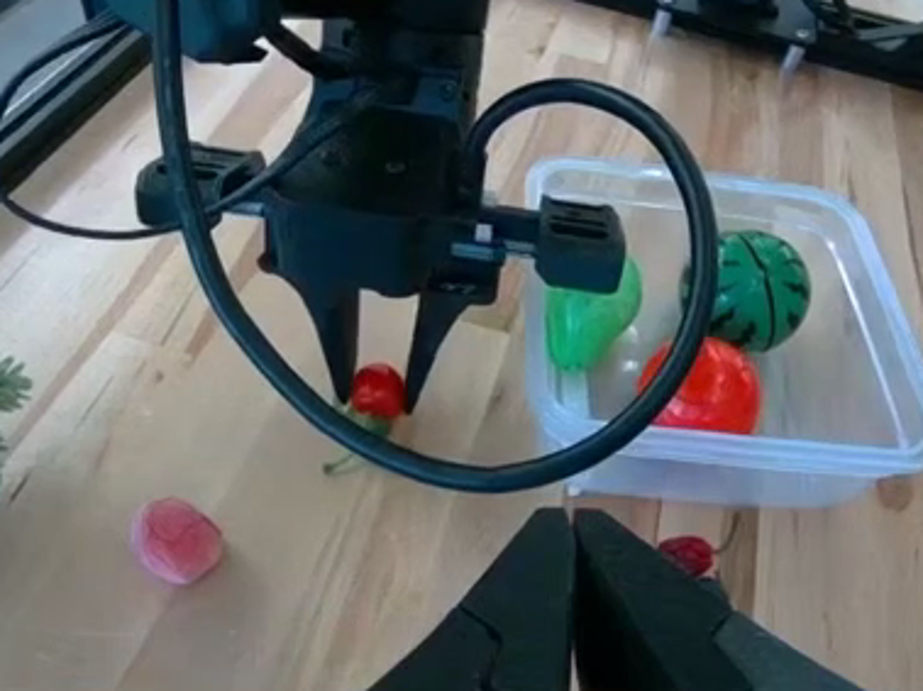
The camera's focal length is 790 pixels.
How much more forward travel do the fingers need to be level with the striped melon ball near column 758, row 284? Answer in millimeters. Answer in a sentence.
Looking down the gripper's axis, the fingertips are behind the striped melon ball near column 758, row 284 by 264 mm.
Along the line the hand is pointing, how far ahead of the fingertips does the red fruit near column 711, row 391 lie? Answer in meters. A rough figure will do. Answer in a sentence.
In the gripper's forward direction, the gap from the tips to the red fruit near column 711, row 391 measures 0.22 m.
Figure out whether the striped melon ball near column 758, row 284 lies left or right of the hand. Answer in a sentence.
From the hand's current position, the striped melon ball near column 758, row 284 is to the right.
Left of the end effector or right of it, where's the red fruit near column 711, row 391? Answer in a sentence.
The red fruit near column 711, row 391 is positioned to the gripper's right.
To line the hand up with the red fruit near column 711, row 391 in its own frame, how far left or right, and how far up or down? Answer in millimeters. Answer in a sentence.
The in-plane displacement from the gripper axis to the red fruit near column 711, row 391 amounts to 74 mm to the right and 50 mm down.
